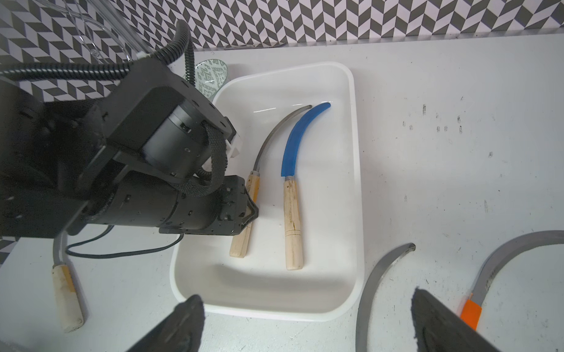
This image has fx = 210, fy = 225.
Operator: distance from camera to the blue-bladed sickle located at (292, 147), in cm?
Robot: Approx. 36.5 cm.
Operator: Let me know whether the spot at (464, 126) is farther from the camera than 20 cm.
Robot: Yes.
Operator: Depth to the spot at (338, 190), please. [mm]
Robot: Approx. 320 mm.
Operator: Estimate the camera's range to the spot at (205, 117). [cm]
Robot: Approx. 14.7 cm.
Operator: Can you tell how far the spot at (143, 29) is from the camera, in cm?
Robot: Approx. 64.9 cm.
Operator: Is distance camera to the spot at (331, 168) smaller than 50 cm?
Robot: Yes.
